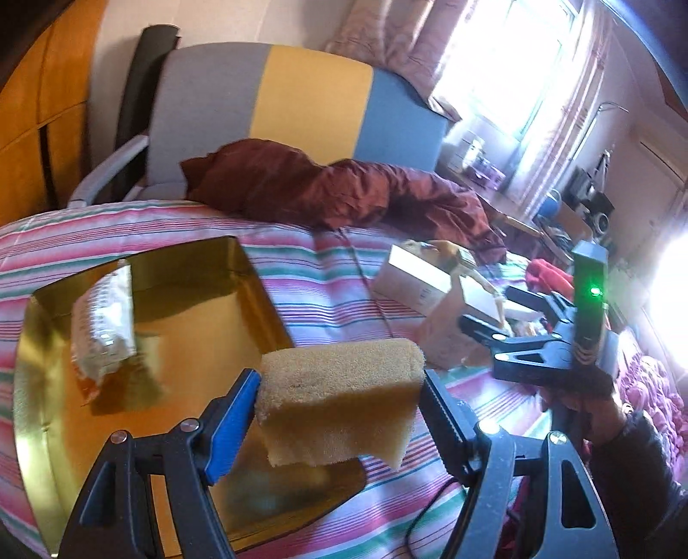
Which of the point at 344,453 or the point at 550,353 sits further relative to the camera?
the point at 550,353

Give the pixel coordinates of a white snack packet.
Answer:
(102, 323)

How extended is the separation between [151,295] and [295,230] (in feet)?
0.772

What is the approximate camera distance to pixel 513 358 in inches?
6.34

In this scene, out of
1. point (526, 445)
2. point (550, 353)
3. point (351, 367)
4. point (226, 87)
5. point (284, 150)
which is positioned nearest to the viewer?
point (526, 445)

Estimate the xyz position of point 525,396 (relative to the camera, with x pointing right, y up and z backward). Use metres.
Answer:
(0.285, -0.145, -0.310)

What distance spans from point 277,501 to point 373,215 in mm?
432

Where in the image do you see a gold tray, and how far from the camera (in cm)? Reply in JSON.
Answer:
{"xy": [180, 301], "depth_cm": 25.3}

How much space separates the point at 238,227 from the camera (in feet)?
1.192

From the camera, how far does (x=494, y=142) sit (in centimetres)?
117.7

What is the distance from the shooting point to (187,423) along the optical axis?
71mm

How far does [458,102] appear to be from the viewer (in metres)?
0.809

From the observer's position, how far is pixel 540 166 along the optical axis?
1.083 meters

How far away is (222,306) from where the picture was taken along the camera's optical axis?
26.8cm

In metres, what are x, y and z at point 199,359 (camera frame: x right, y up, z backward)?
(-0.131, -0.055, -0.221)

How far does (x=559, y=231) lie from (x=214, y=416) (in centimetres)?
221.2

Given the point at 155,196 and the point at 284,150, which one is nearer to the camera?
the point at 284,150

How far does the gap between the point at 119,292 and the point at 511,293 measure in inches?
16.33

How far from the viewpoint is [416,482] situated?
0.195 meters

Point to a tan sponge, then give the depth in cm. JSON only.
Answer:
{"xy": [339, 395], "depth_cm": 10.1}
